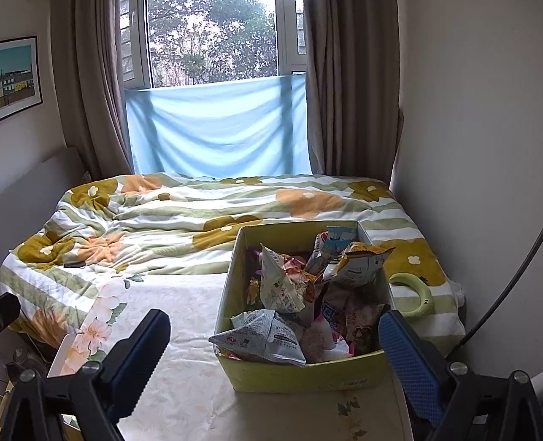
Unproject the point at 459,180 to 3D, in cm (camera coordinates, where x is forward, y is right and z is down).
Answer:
(84.5, 76.7, -18.1)

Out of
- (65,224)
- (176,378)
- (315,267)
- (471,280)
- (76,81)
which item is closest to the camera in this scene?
(176,378)

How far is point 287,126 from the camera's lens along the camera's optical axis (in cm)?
162.9

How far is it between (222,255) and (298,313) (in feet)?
2.000

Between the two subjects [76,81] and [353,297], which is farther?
[76,81]

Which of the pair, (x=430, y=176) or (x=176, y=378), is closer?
(x=176, y=378)

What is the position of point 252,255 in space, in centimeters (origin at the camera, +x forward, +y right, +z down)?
(52.8, -3.8, 7.2)

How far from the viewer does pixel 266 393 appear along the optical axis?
0.346 m

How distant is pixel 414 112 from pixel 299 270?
127.3 cm

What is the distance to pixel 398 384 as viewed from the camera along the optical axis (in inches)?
12.84

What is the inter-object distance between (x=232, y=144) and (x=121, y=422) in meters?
1.646

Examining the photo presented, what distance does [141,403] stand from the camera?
0.318 metres

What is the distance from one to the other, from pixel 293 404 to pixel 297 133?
1.590 metres

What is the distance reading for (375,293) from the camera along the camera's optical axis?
388mm

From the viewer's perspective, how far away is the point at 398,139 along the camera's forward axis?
4.571 ft

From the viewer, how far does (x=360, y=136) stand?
1505mm

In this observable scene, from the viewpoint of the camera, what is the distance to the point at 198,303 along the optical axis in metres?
0.522

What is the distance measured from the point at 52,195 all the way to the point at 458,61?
2154 millimetres

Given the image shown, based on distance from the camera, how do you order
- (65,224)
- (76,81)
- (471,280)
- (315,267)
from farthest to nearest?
(76,81) → (65,224) → (471,280) → (315,267)

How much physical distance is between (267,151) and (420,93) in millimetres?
1046

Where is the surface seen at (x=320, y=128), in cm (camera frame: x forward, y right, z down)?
(143.7, 28.5, -54.5)

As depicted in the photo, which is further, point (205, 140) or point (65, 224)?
point (205, 140)

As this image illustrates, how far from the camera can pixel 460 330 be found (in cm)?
59.7
